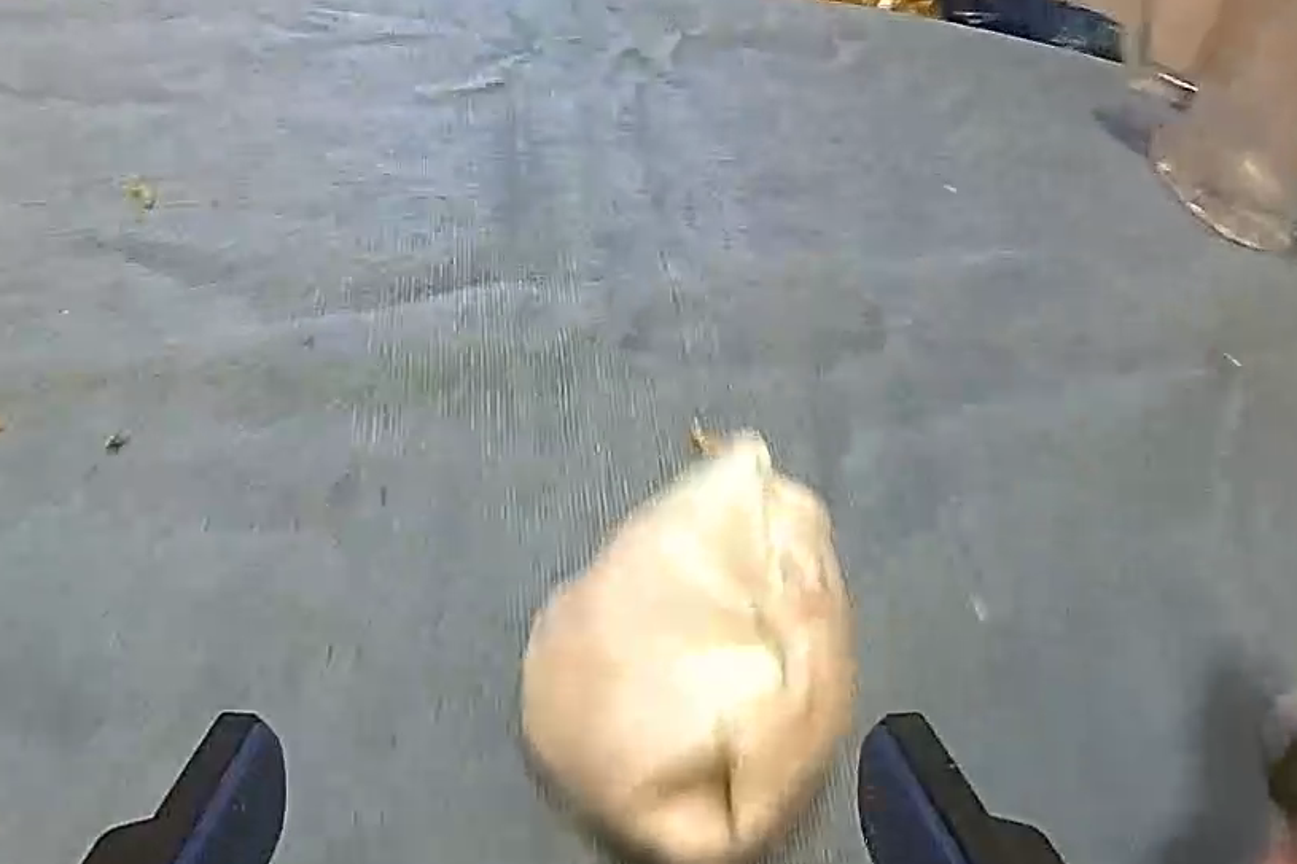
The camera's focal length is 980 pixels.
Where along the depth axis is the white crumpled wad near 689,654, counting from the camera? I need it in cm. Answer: 14.5 centimetres.
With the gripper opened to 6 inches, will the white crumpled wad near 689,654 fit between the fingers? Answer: Yes.
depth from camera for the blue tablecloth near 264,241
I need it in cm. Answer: 24.8 centimetres.
